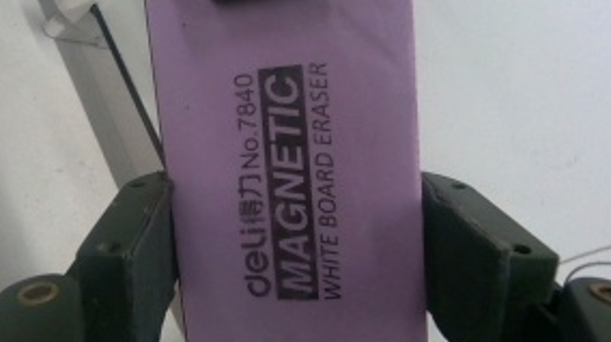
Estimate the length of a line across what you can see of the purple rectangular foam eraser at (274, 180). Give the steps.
Actual size ~ 4.3 cm
Opposite edges: (174, 185), (417, 174)
Size in the image = sqrt((417 - 174)**2 + (185 - 174)**2) = 243 px
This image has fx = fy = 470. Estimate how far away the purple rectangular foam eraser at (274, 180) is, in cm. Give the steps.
Depth = focal length * actual size / size in the image = 470 * 4.3 / 243 = 8.3 cm
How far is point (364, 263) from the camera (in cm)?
8.0
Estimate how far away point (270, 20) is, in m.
0.078
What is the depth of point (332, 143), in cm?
7.8
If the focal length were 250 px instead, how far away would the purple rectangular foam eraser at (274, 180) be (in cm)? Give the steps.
Depth = focal length * actual size / size in the image = 250 * 4.3 / 243 = 4.4 cm
